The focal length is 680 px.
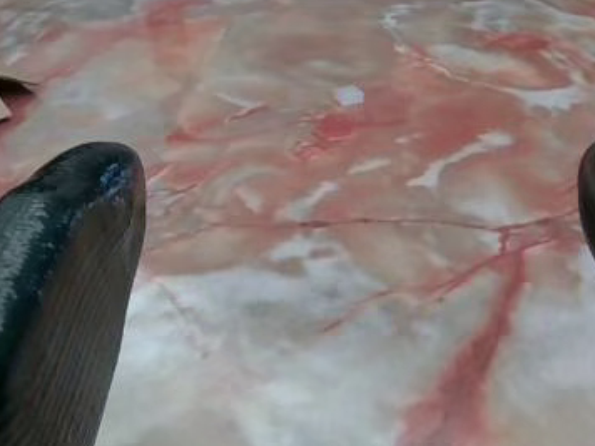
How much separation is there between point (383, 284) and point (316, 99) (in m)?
0.162

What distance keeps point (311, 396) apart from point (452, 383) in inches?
1.70

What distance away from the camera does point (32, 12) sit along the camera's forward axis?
1.734ft

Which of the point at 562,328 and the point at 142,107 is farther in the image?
the point at 142,107

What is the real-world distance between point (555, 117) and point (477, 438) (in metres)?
0.215

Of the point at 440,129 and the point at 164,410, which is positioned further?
the point at 440,129

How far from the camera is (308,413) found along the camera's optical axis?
0.658ft

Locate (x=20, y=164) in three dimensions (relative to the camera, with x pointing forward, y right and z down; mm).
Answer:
(324, -135, -29)

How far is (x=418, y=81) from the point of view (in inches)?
15.58

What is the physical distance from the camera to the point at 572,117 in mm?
353

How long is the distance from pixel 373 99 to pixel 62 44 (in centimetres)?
23.2

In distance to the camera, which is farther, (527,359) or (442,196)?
(442,196)

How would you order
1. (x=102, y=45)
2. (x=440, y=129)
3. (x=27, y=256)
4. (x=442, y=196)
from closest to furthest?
1. (x=27, y=256)
2. (x=442, y=196)
3. (x=440, y=129)
4. (x=102, y=45)

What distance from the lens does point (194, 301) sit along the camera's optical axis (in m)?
0.240

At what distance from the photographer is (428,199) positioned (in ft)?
0.958

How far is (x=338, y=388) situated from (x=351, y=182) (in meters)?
0.118

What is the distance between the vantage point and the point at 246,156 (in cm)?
32.5

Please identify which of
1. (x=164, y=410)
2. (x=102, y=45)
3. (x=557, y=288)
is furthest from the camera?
(x=102, y=45)

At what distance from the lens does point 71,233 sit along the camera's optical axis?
70 mm

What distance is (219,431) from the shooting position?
19.5 cm

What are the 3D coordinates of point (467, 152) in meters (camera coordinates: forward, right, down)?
(0.325, 0.081, -0.034)

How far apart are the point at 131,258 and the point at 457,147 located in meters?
0.260

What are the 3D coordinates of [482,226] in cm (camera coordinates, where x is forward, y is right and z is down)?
(27.4, 7.4, 0.1)
